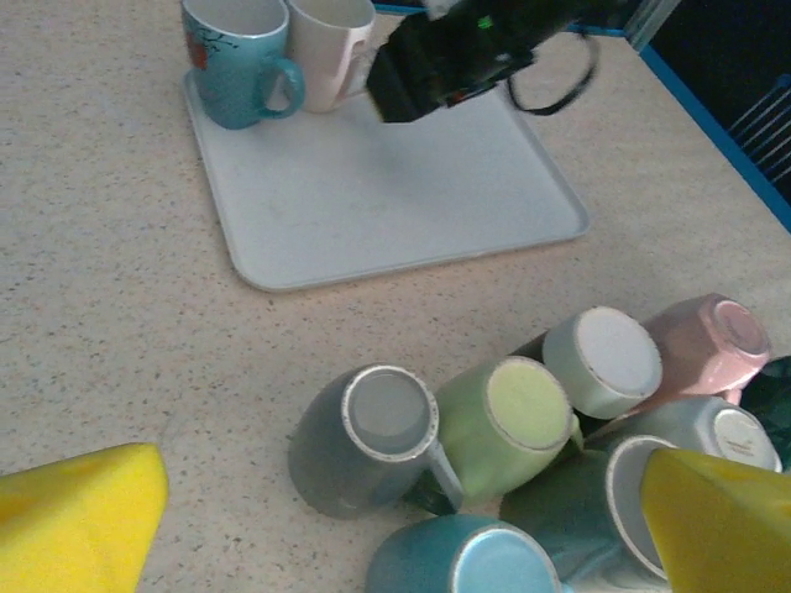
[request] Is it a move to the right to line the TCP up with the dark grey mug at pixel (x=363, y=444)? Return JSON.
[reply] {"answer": false}
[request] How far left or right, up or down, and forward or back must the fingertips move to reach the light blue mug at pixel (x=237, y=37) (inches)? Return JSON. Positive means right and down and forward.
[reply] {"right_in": -4.9, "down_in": -3.3, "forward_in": 13.3}
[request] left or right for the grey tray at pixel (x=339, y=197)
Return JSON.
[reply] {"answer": "left"}
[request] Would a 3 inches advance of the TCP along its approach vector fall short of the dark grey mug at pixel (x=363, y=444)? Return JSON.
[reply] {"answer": true}
